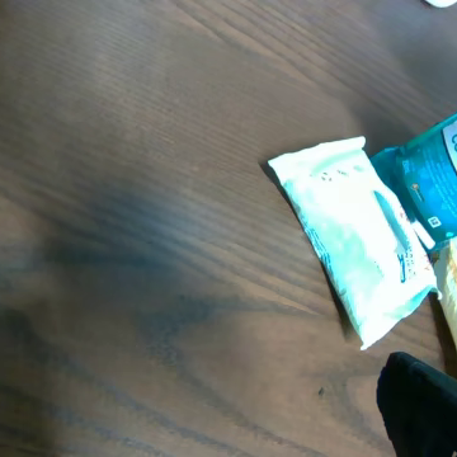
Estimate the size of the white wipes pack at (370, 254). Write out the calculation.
Actual span: about 11.5 cm
Opposite edges: (316, 146), (402, 317)
Apparent span = sqrt((402 - 316)^2 + (317 - 146)^2) = 191 px
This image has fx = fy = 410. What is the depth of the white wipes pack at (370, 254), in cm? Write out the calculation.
Depth = focal length * actual span / apparent span = 410 * 11.5 / 191 = 24.7 cm
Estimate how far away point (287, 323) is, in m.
0.235
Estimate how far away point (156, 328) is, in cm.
20.6
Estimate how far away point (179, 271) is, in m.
0.220
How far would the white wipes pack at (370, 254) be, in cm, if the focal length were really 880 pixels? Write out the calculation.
Depth = focal length * actual span / apparent span = 880 * 11.5 / 191 = 53.0 cm
